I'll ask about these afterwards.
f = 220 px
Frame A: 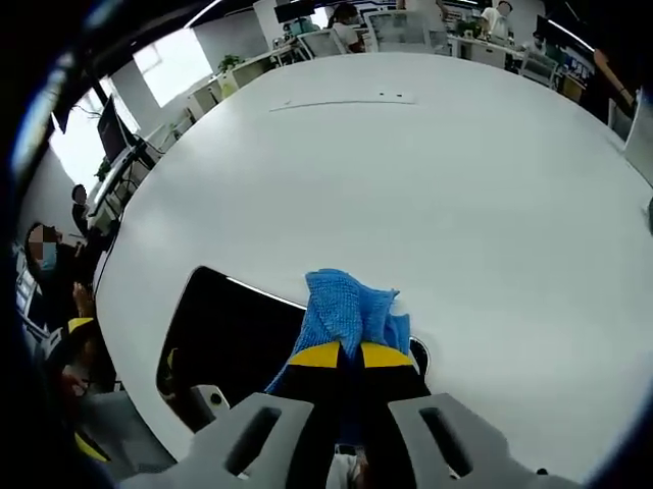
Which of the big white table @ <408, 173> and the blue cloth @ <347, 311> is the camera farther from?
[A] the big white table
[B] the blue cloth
A
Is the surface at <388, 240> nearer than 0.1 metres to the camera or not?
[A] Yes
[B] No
B
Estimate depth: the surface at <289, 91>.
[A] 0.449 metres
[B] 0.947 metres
A
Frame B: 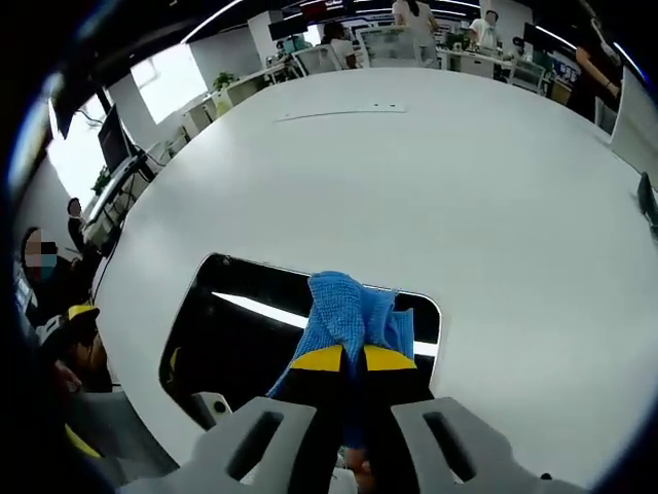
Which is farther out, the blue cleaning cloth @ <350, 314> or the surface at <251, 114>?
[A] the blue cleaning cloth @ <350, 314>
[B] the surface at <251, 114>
B
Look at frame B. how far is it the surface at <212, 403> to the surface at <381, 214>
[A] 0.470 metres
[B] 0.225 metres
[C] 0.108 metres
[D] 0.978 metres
B
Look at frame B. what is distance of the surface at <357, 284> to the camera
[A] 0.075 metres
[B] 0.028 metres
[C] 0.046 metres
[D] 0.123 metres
D
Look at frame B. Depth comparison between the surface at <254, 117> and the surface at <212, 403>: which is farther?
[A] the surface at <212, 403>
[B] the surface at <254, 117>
B
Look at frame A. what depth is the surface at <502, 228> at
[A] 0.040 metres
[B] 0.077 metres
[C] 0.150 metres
C
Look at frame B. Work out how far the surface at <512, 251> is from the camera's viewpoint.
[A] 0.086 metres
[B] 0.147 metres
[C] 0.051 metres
B
